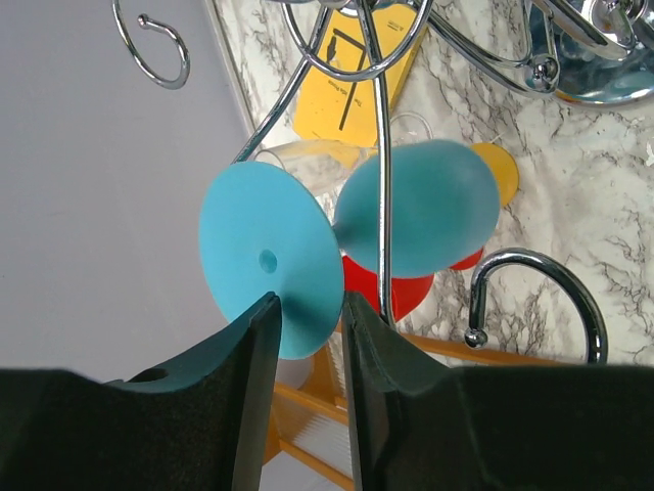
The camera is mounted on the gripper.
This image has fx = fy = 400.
**Question:** The spot at pixel (x=200, y=35) — depth? Answer in inches.
**Answer:** Roughly 26.9 inches.

**Question:** Give me the range from the camera to the spot at pixel (x=66, y=128). Answer in inches.
**Answer:** Roughly 21.6 inches.

**Question:** Give me the range from the camera to the spot at pixel (x=530, y=234). Answer in inches.
**Answer:** Roughly 16.5 inches.

**Question:** Answer this for the image: the spot at pixel (x=216, y=448) closer to the camera than the spot at pixel (x=299, y=291)? Reply YES or NO.
**Answer:** YES.

**Question:** What is the depth value of the spot at pixel (x=532, y=116)? Answer in inches.
**Answer:** Roughly 14.9 inches.

**Question:** Compute the depth of the spot at pixel (x=250, y=184) in camera coordinates. Answer in inches.
**Answer:** Roughly 5.6 inches.

